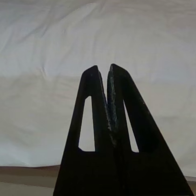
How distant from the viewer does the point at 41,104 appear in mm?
415

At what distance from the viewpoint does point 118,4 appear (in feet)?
1.50

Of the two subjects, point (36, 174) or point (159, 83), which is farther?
point (36, 174)

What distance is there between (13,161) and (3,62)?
0.696ft

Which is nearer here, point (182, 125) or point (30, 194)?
point (182, 125)

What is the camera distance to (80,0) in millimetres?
466

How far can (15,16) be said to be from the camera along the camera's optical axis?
43.3cm

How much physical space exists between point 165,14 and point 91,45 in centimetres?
14.4

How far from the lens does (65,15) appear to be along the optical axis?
17.05 inches

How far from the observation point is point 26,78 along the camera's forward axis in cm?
39.2

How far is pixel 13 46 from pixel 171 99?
25.3cm

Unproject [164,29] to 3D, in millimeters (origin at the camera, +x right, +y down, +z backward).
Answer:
(105, -108, -415)

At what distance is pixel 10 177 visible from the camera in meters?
0.80

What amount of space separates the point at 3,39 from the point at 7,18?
50mm

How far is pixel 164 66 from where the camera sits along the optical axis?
38.7 cm

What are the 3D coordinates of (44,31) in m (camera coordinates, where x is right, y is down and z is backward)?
(-0.086, -0.106, -0.412)

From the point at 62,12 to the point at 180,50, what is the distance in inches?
8.02

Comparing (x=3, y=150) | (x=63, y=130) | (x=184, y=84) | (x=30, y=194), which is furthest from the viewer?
(x=30, y=194)

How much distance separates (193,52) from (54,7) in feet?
0.80

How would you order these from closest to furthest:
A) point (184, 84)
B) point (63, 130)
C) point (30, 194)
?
1. point (184, 84)
2. point (63, 130)
3. point (30, 194)

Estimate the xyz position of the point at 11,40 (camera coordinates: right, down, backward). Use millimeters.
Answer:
(-137, -91, -405)

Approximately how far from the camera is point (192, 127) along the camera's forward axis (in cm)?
41.7

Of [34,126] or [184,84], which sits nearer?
[184,84]
